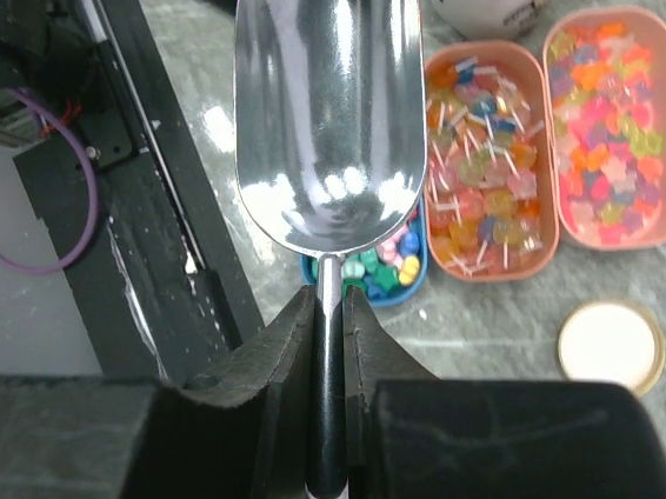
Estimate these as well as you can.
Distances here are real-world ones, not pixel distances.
* **line length the spot at pixel x=383, y=52 to the spot at pixel x=154, y=252:** 352 mm.
* **deeper of the spot at pixel x=573, y=416 and the spot at pixel x=270, y=384:** The spot at pixel x=270, y=384.
* **range to the spot at pixel x=140, y=44:** 441 mm.
* **line length the spot at pixel x=158, y=470 to the spot at pixel x=384, y=131:** 114 mm.
* **camera range to the spot at pixel x=158, y=470:** 32 mm.
* **the spot at pixel x=154, y=252 or the spot at pixel x=383, y=52 farther away:** The spot at pixel x=154, y=252.
* **Euclidean the spot at pixel x=573, y=416–the spot at pixel x=270, y=384:** 50 mm.
* **estimated depth of the spot at pixel x=384, y=131:** 132 mm.
